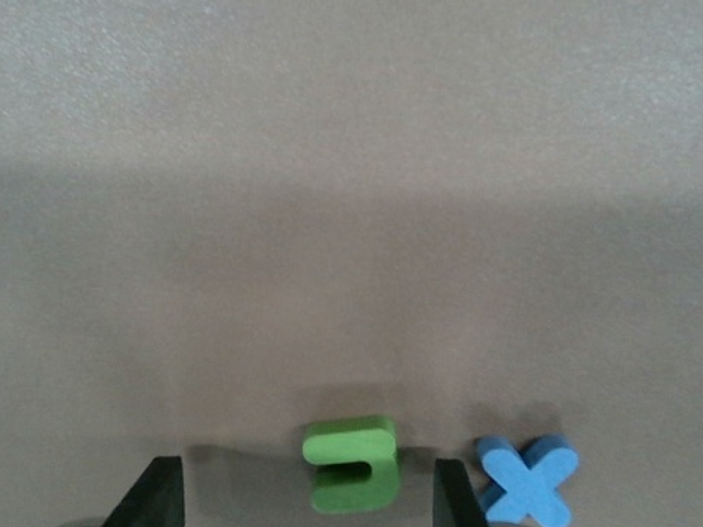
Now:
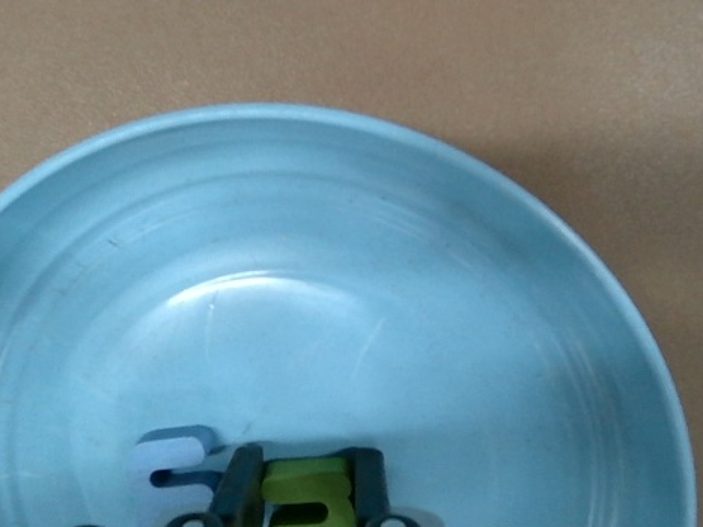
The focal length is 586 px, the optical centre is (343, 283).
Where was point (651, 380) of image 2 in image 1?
out of view
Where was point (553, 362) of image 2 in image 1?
out of view
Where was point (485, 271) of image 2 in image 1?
out of view
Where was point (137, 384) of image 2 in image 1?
out of view
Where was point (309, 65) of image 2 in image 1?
out of view
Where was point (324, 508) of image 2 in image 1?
moved
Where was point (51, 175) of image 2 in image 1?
out of view
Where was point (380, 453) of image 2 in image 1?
on the gripper
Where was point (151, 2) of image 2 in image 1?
out of view
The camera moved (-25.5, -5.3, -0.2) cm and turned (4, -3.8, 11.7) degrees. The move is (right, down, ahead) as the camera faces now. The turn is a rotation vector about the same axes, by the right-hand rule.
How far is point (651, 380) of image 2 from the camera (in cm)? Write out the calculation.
Same point in image 1: out of view, so can't triangulate
Depth by eye ≈ 12.7 cm
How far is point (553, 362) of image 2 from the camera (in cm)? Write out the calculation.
Same point in image 1: out of view, so can't triangulate
Depth by eye ≈ 14.7 cm
